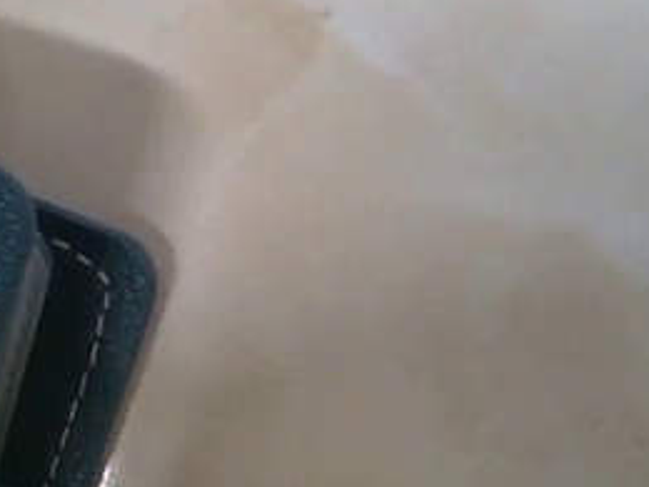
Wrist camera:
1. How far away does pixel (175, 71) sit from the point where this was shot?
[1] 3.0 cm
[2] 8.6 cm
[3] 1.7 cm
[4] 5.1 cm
[2] 8.6 cm
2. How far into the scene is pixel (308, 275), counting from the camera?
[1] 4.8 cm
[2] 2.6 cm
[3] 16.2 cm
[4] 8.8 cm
[4] 8.8 cm
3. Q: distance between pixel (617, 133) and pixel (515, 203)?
0.9 cm.
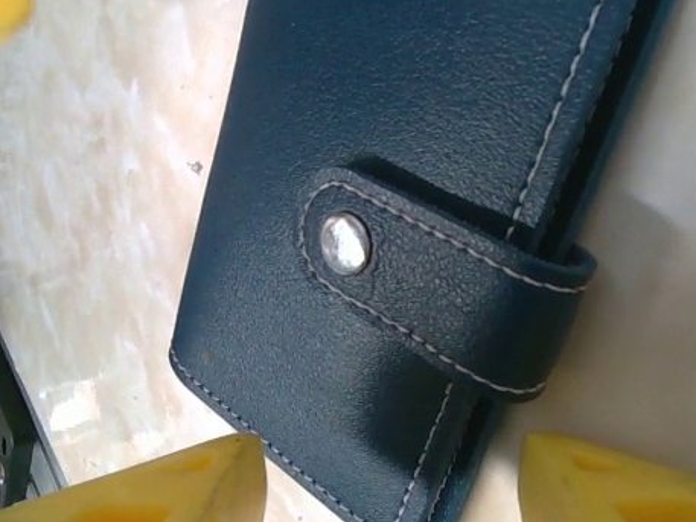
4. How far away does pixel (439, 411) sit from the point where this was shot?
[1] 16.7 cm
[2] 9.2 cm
[2] 9.2 cm
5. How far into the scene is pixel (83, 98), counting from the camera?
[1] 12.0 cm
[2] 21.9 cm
[2] 21.9 cm
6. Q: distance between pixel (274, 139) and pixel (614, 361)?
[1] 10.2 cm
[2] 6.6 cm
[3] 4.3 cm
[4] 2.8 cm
[2] 6.6 cm
